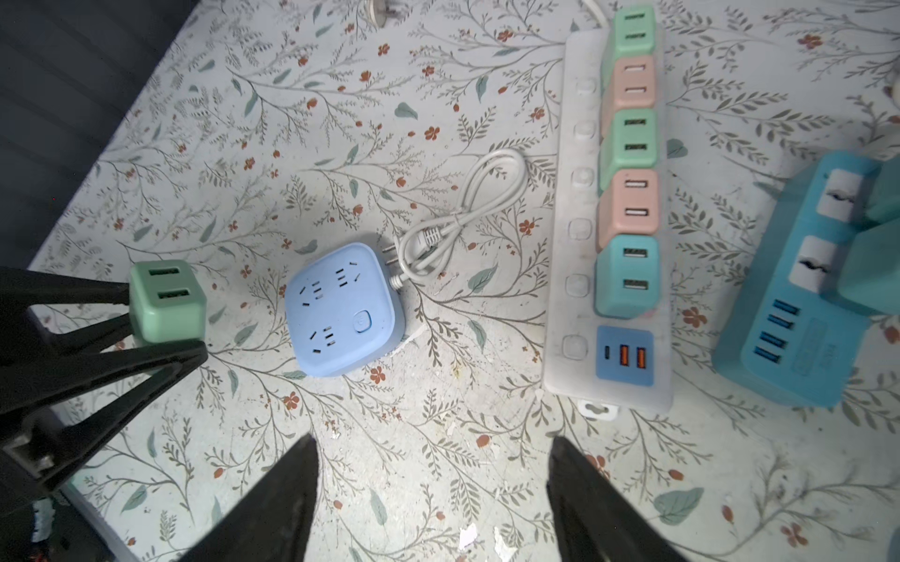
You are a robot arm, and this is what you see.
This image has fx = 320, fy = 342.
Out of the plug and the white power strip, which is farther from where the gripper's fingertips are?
The white power strip.
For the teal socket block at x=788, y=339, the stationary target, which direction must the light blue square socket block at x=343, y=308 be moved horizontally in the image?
Right.
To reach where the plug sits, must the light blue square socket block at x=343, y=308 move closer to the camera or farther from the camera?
Closer.
